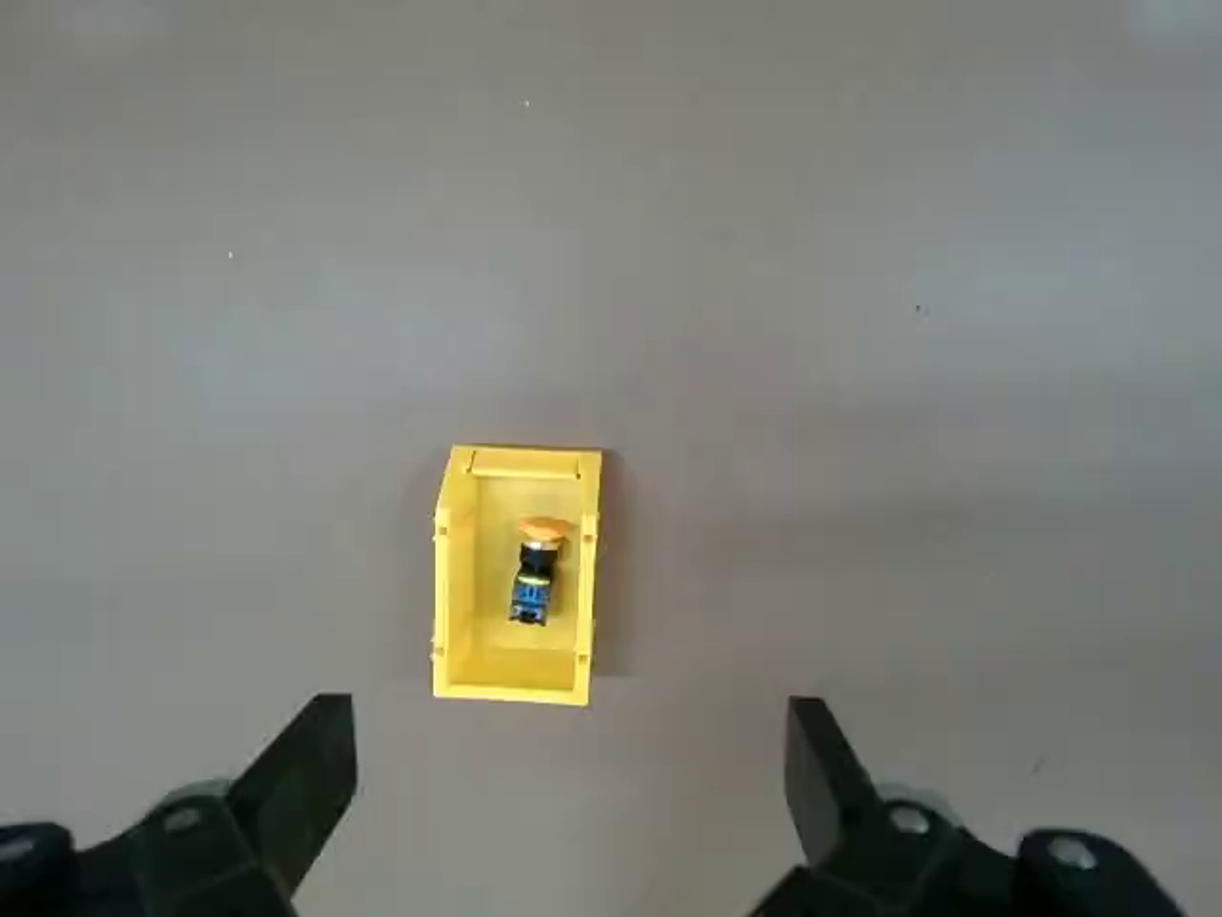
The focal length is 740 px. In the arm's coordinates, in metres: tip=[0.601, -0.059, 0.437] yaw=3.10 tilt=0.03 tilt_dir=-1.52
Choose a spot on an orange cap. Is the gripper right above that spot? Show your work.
Orange cap: at (545, 530)
Where the gripper would land: (614, 477)
Offset right in the picture ≈ -0.053 m
Offset up in the picture ≈ -0.038 m
Picture right, in the arm's axes = (cos(yaw), sin(yaw)) = (cos(3.10), sin(3.10)) = (-0.999, 0.042)
Picture up, in the arm's axes = (-sin(yaw), cos(yaw)) = (-0.042, -0.999)
Move = offset right * picture right + offset up * picture up = -0.053 * (-0.999, 0.042) + (-0.038) * (-0.042, -0.999) = (0.055, 0.036) m
New position = tip + move = (0.601, -0.059) + (0.055, 0.036) = (0.656, -0.023) m
Distance to move = sqrt(0.055^2 + 0.036^2) = 0.066 m
Lined up (within 0.02 m)? 0.066 >= 0.02, so no
